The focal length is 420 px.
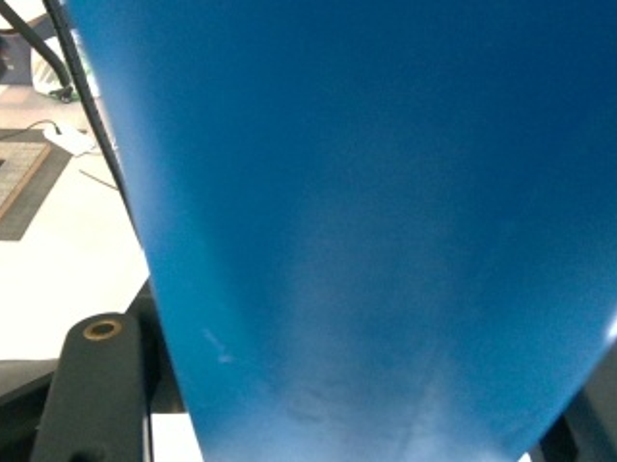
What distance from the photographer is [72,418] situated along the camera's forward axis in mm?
61

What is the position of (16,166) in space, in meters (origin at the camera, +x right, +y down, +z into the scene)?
(-1.059, -0.235, 1.433)

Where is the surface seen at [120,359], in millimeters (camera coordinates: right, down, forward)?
(-34, 23, 72)

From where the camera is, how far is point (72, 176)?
1.449 m

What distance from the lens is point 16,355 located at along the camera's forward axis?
0.965 metres

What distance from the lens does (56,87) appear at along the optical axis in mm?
1806

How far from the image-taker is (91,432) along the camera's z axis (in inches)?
2.35

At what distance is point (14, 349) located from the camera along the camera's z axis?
97.5 cm

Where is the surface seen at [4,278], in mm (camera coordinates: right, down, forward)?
(-866, 135, 1125)

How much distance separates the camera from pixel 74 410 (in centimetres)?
6.2

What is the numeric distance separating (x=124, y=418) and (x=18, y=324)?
122.5 centimetres

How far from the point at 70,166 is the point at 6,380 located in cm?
131.2

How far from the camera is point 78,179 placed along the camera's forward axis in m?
1.434

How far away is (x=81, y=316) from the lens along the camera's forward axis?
1054mm
